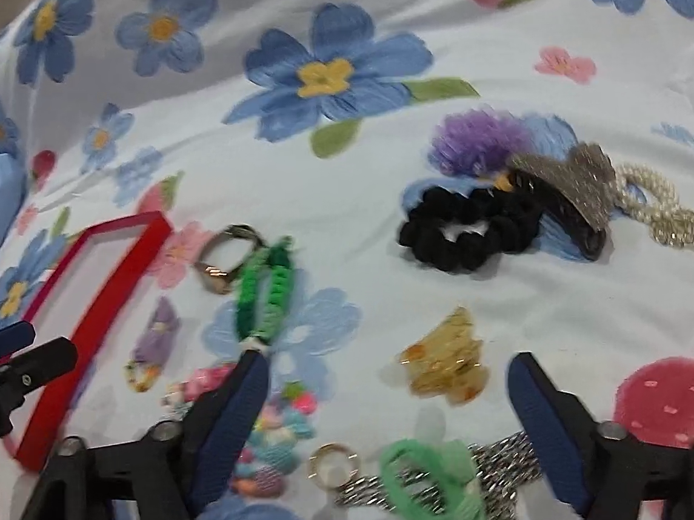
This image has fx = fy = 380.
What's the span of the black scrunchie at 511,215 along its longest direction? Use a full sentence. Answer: At its longest, the black scrunchie at 511,215 measures roughly 0.084 meters.
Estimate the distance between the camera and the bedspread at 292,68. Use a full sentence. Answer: Along the camera's viewing axis, the bedspread at 292,68 is 0.476 meters out.
